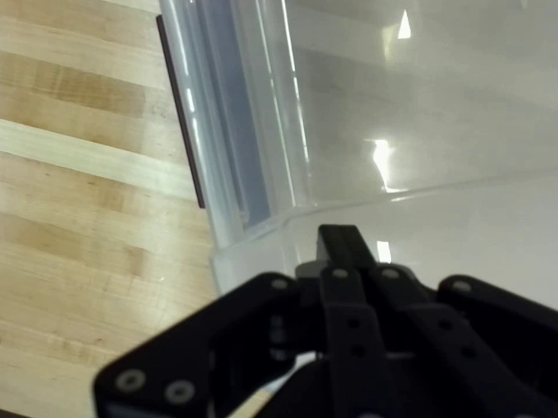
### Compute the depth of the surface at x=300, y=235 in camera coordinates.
around 0.344 metres

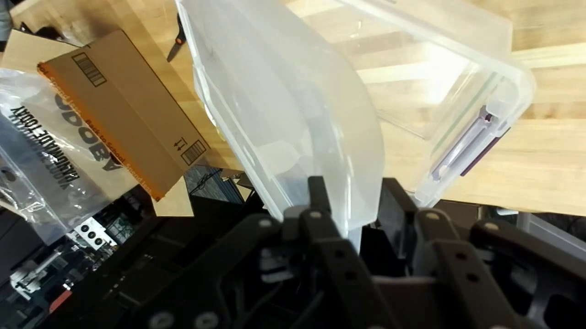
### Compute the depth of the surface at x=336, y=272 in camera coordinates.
around 0.088 metres

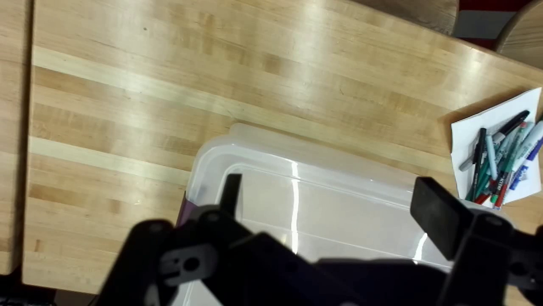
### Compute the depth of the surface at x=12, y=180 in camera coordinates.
around 0.476 metres

